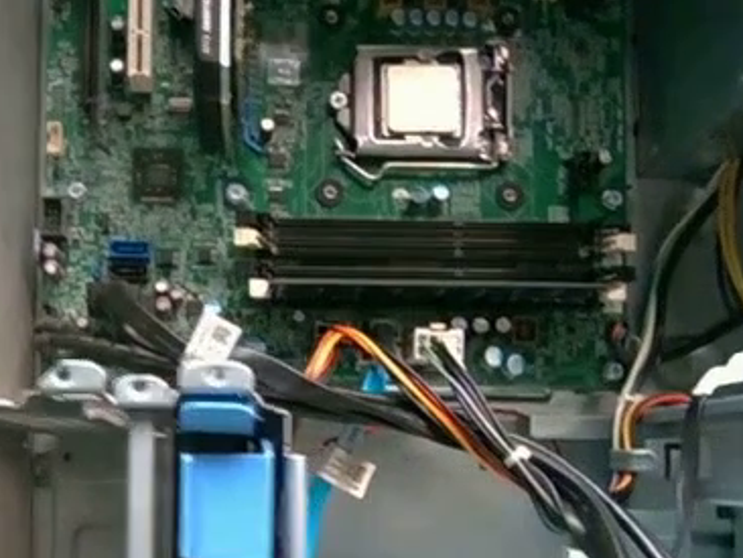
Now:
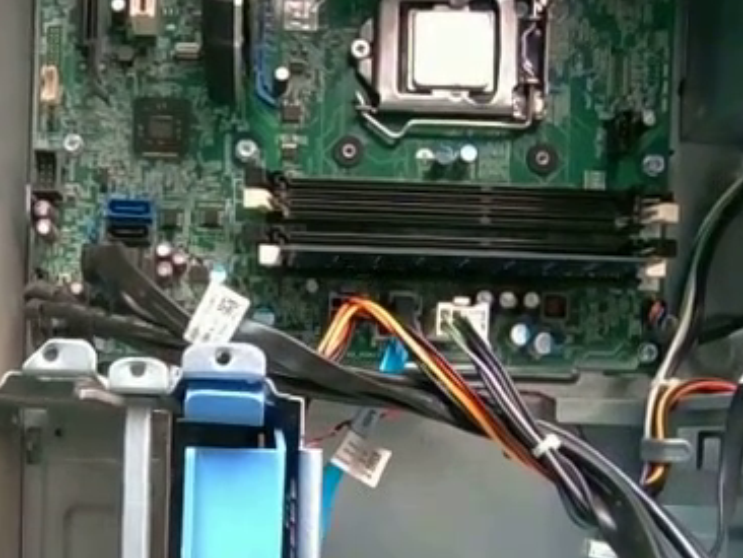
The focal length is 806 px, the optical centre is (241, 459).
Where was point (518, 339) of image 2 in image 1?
[492, 361]
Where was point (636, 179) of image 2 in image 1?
[596, 212]
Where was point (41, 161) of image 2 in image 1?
[48, 207]
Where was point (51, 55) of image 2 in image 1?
[56, 112]
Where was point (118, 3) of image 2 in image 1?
[117, 64]
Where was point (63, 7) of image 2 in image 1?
[66, 68]
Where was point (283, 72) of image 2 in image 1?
[268, 122]
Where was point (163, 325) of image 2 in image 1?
[162, 353]
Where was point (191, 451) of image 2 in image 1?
[188, 457]
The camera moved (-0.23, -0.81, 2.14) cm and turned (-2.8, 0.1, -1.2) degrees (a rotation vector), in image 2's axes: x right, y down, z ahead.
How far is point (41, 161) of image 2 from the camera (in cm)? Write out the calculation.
Match in image 1: (48, 207)
Lens distortion: small
Corrected for the turn = (48, 207) rotated by (2.8, -0.1, 1.2) degrees = (49, 159)
Shift in x = 49 - 41 = 8 px, too small to triangulate
Depth by eye: about 29.7 cm
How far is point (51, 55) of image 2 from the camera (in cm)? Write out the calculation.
Match in image 1: (56, 112)
Lens distortion: small
Corrected for the turn = (56, 112) rotated by (2.8, -0.1, 1.2) degrees = (58, 60)
Shift in x = 58 - 51 = 7 px, too small to triangulate
Depth by eye: about 30.2 cm
